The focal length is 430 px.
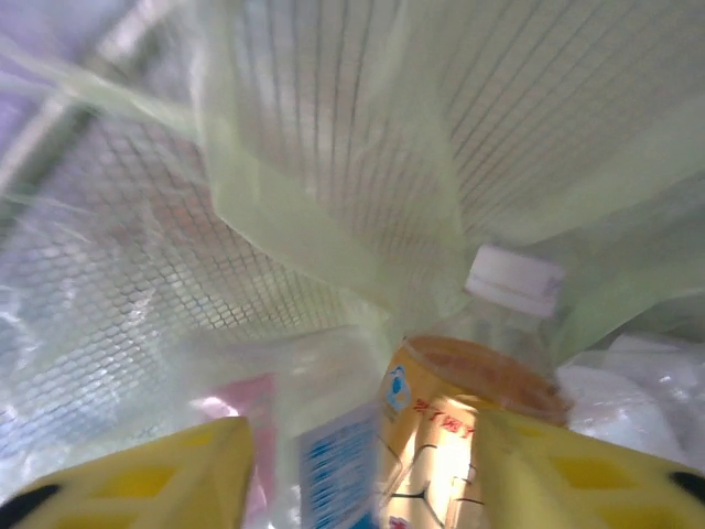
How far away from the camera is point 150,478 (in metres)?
0.072

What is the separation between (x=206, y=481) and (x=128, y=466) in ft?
0.049

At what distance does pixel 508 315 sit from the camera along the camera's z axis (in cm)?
14.6

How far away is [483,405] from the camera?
0.128m

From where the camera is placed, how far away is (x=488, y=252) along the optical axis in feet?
0.472

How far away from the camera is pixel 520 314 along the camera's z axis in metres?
0.145

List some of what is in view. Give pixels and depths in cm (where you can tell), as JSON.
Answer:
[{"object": "blurred blue-labelled bottle", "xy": [337, 474]}, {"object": "orange-labelled bottle", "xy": [463, 425], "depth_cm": 12.6}]

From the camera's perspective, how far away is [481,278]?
0.145 meters

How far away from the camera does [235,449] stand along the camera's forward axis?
0.079m

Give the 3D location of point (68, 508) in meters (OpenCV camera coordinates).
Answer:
(-0.039, 0.033, 0.058)

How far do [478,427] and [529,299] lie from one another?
0.065 meters

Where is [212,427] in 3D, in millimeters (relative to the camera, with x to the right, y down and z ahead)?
(-28, 32, 84)

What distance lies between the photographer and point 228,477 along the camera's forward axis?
2.99 inches

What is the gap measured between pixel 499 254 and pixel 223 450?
104 mm

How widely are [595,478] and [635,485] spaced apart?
0.033ft
